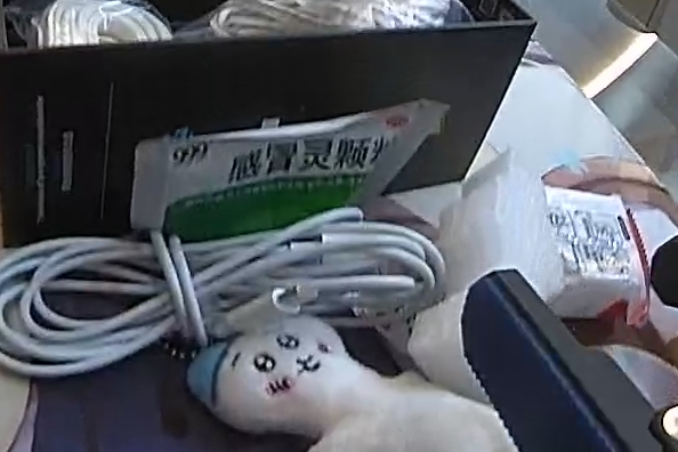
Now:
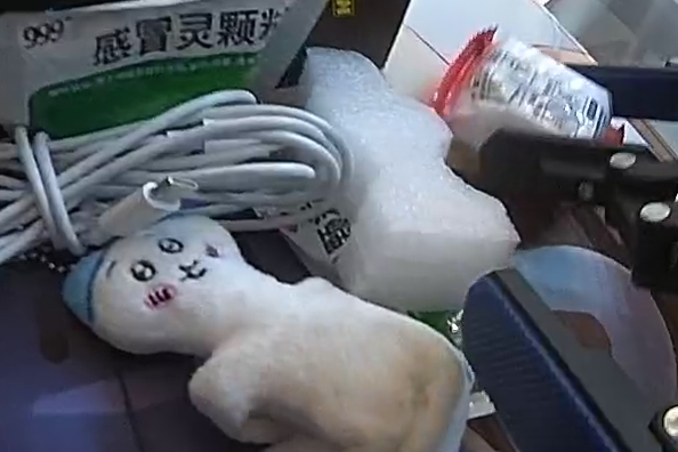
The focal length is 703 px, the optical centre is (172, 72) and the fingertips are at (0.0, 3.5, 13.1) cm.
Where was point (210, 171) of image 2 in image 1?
[329, 281]
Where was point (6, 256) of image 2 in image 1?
[141, 345]
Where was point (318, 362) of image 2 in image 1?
[415, 442]
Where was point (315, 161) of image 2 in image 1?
[418, 275]
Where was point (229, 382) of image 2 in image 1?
out of view
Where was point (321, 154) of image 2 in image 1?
[422, 268]
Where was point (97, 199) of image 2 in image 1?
[220, 296]
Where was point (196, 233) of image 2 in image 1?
[309, 331]
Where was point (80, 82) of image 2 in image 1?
[214, 195]
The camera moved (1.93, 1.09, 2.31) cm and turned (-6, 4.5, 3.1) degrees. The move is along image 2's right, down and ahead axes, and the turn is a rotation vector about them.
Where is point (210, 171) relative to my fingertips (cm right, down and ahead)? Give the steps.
Same point in image 1: (329, 281)
Lens distortion: too large to triangulate
Depth ≈ 14.7 cm
Right of the camera = (x - centre x) × depth / focal length = (210 - 172) × 14.7 / 703 = 0.8 cm
Down from the camera = (y - centre y) × depth / focal length = (171 - 72) × 14.7 / 703 = 2.1 cm
Offset = (right, down, depth) - fingertips = (0.8, 2.1, 14.7) - (0.0, 3.5, 13.1) = (0.8, -1.4, 1.6) cm
Would the fingertips close on that exact spot? no
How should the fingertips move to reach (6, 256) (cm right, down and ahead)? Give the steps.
Same point in image 1: (141, 345)
Lens distortion: too large to triangulate
Depth ≈ 15.3 cm
Right of the camera ≈ -3.8 cm
Down from the camera ≈ 4.2 cm
Offset = (right, down, depth) - fingertips = (-3.8, 4.2, 15.3) - (0.0, 3.5, 13.1) = (-3.8, 0.7, 2.2) cm
Would the fingertips close on that exact spot? no
